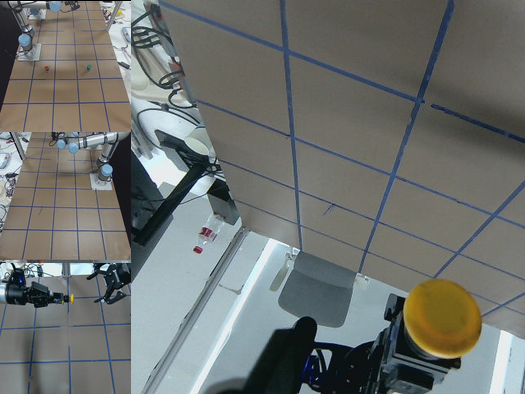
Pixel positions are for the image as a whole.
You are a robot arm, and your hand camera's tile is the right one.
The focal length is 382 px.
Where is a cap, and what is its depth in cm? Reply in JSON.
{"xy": [444, 319], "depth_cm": 25.4}
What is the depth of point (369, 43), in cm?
57.7
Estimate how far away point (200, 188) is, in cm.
138.8
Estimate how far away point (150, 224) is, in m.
1.175
